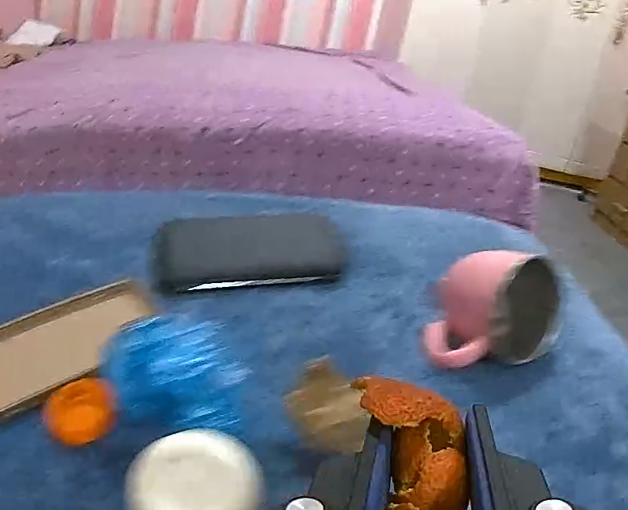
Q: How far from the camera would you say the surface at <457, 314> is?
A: 32.1 cm
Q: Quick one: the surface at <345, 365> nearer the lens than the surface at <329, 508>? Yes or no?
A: No
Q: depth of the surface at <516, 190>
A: 104.9 cm
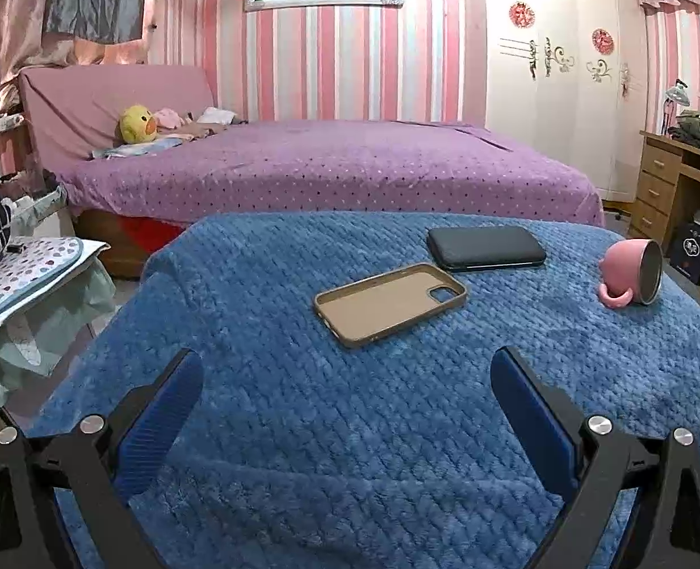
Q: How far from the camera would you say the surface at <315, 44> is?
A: 236.6 cm
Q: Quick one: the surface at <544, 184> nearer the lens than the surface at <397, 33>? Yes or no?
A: Yes
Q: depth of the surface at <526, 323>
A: 31.3 cm
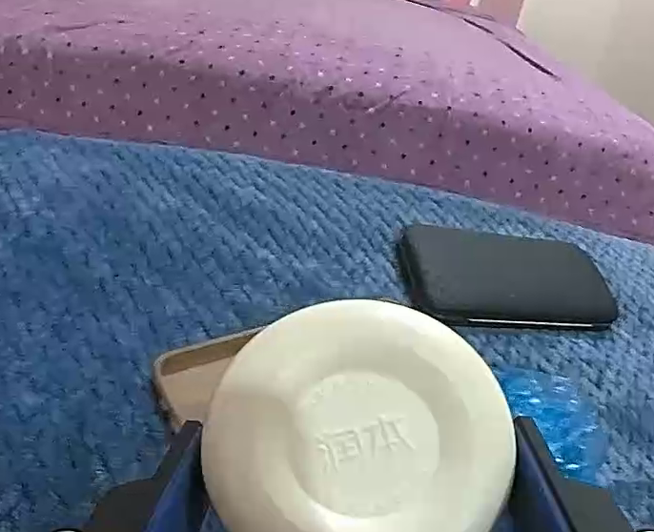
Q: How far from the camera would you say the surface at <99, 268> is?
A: 30.5 cm
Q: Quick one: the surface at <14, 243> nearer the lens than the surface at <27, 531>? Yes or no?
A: No
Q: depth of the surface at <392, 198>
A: 43.2 cm
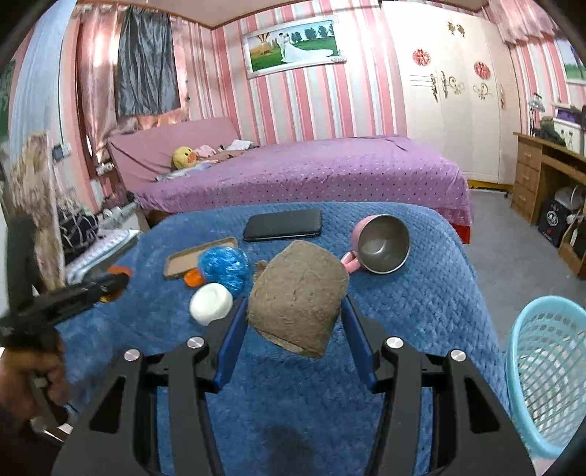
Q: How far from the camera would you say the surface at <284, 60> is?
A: 223.5 cm
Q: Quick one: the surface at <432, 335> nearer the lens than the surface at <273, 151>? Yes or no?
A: Yes
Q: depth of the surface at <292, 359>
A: 19.8 cm
